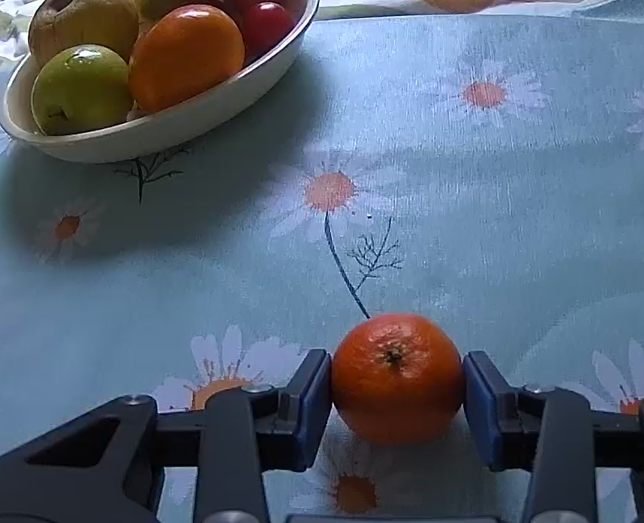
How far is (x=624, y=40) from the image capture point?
0.277 meters

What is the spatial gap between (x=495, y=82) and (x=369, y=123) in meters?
0.071

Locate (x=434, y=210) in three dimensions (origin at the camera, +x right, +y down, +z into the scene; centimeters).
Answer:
(4.5, -2.0, 22.0)

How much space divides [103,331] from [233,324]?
0.182 ft

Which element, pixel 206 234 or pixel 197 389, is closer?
pixel 197 389

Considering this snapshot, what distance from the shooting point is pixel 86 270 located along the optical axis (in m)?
0.234

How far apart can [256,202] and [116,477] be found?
0.180m

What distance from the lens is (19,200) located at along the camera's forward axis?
0.276 m

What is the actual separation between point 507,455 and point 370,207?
5.69 inches

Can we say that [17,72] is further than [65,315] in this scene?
Yes

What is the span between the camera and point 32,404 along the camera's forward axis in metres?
0.194

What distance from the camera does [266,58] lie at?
248 millimetres

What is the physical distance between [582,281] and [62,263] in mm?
220

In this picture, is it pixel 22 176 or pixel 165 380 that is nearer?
pixel 165 380

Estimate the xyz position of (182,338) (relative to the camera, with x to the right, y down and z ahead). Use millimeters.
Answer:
(-52, 29, 203)

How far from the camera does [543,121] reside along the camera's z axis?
0.243 metres

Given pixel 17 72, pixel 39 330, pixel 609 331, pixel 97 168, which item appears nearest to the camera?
pixel 609 331

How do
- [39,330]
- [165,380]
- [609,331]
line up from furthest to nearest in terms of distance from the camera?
1. [39,330]
2. [165,380]
3. [609,331]

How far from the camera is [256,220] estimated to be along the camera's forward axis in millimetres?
234

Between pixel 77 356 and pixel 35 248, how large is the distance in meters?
0.076

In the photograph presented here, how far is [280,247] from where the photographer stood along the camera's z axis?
0.729ft

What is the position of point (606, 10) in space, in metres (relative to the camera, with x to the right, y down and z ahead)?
(0.196, -0.176, 0.327)

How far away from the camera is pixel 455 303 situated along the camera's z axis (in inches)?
7.55
